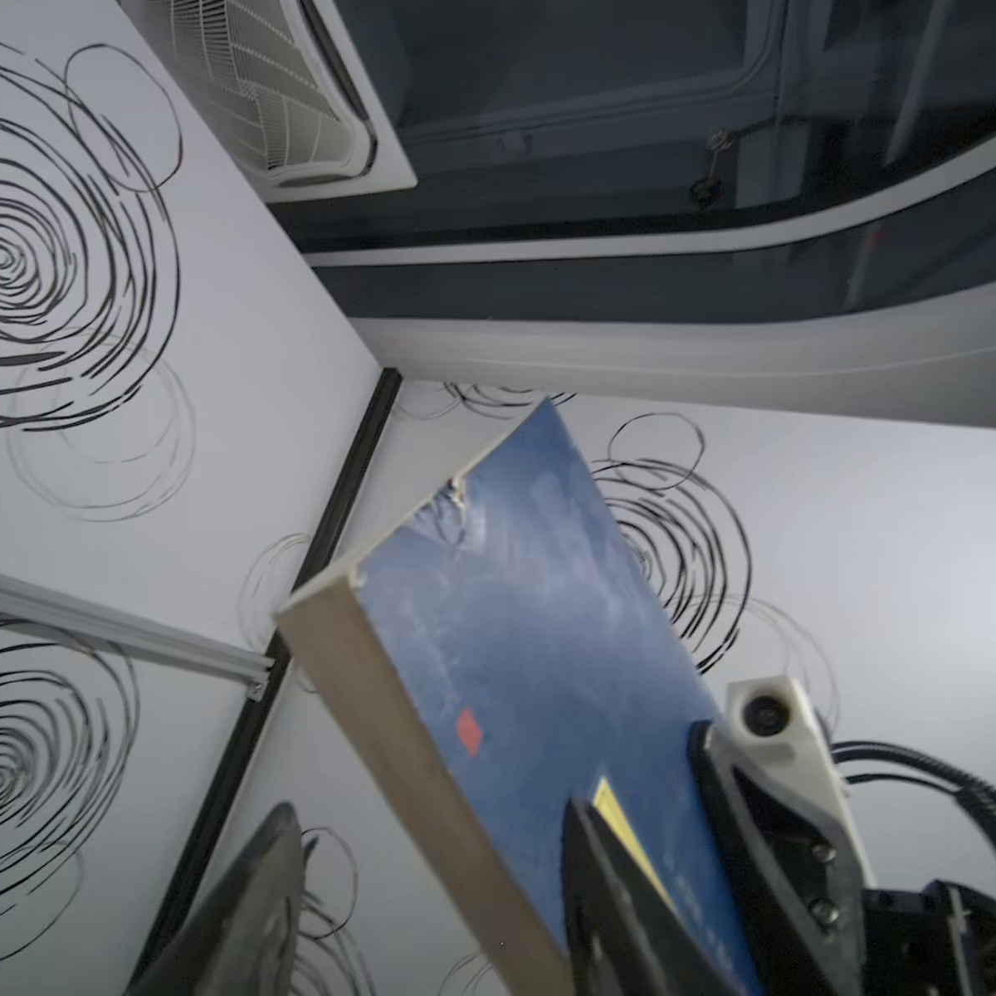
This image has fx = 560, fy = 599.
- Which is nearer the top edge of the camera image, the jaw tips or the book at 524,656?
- The book at 524,656
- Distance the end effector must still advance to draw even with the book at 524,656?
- 0.037 m
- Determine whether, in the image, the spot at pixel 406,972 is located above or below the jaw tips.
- Below
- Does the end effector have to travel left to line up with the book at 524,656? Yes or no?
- No
